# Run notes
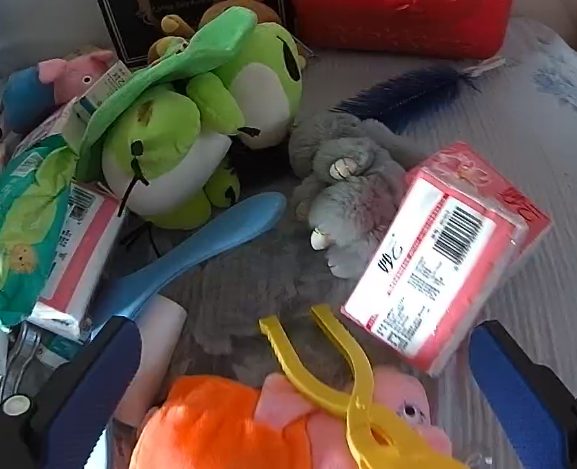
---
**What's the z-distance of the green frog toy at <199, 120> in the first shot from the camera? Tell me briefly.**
Roughly 269 mm from the viewpoint.

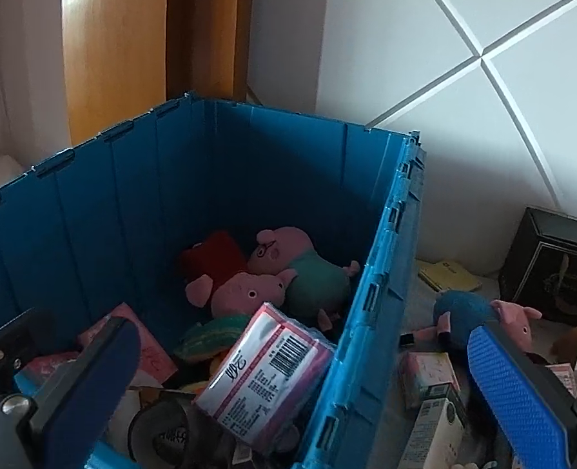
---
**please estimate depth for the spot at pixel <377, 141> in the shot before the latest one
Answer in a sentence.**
The camera is 339 mm from the spot at pixel <377, 141> in the shot before the latest one.

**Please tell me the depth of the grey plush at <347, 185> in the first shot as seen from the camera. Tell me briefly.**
289 mm from the camera.

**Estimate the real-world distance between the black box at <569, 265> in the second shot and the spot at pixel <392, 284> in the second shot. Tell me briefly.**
~529 mm

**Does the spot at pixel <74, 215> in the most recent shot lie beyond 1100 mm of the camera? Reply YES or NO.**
NO

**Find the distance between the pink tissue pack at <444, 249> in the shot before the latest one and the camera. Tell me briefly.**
Approximately 227 mm.

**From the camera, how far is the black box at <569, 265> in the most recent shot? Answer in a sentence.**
It's 591 mm away.

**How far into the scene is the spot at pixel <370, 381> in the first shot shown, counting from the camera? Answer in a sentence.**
The depth is 223 mm.

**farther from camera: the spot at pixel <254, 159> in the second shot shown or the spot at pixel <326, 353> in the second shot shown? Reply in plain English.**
The spot at pixel <254, 159> in the second shot shown, I'd say.

